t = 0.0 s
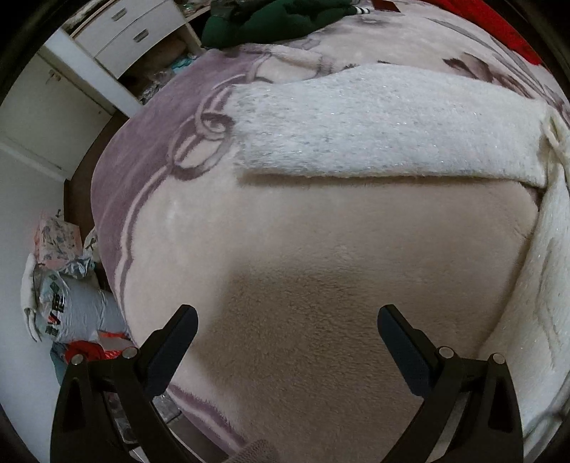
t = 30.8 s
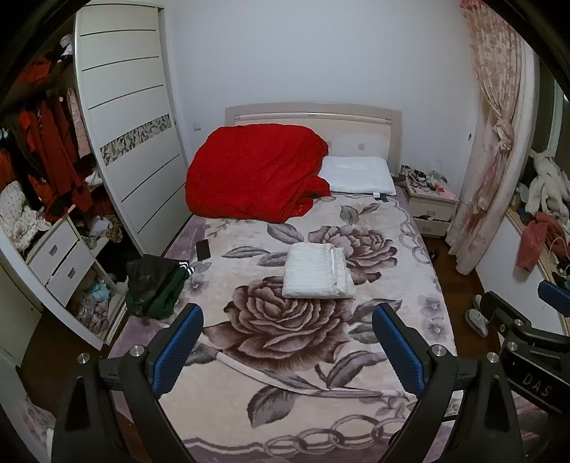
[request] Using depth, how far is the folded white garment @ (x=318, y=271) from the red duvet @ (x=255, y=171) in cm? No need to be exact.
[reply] ~72 cm
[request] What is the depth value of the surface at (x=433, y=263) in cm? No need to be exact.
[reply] ~147 cm
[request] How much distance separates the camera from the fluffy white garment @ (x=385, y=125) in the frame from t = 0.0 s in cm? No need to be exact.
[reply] ~15 cm
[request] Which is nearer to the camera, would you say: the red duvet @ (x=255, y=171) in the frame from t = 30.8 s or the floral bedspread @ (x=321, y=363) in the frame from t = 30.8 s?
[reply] The floral bedspread
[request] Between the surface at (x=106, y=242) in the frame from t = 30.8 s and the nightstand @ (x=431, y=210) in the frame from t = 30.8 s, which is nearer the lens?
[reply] The surface at (x=106, y=242) in the frame from t = 30.8 s
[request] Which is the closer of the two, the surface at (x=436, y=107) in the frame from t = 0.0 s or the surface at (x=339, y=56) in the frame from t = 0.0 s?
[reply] The surface at (x=436, y=107) in the frame from t = 0.0 s
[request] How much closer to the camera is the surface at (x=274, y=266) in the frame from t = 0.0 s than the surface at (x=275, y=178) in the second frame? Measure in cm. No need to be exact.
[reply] 106 cm
